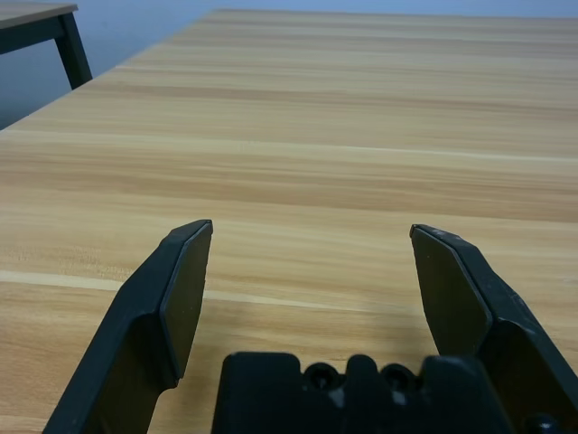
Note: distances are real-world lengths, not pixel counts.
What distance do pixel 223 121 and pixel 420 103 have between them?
217mm

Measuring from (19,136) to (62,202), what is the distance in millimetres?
145

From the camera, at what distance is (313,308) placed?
169 mm

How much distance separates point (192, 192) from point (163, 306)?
0.581 feet

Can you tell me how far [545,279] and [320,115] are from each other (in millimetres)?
248

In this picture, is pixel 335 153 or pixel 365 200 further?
pixel 335 153

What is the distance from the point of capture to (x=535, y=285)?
0.180 m

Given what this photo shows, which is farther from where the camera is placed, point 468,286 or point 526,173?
point 526,173

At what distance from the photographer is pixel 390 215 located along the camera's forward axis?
0.744 ft

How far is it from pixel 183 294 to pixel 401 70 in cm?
49.6

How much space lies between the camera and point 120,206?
9.13 inches

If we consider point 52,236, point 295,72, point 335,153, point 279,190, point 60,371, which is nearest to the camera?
point 60,371

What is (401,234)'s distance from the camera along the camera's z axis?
21.2 centimetres

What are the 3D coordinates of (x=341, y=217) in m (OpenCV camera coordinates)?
(0.033, -0.002, 0.225)

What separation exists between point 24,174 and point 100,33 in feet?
2.855

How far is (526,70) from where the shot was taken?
0.491 metres

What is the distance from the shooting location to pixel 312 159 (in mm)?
287

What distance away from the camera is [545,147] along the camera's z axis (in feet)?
1.008

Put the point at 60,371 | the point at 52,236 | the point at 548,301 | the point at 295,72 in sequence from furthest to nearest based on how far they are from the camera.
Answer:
1. the point at 295,72
2. the point at 52,236
3. the point at 548,301
4. the point at 60,371

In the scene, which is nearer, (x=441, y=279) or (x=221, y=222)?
(x=441, y=279)

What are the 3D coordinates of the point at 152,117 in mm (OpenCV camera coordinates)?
(-137, -104, 359)

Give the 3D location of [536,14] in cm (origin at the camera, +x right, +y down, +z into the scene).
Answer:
(55.5, -46.1, 79.5)

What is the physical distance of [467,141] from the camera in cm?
31.8
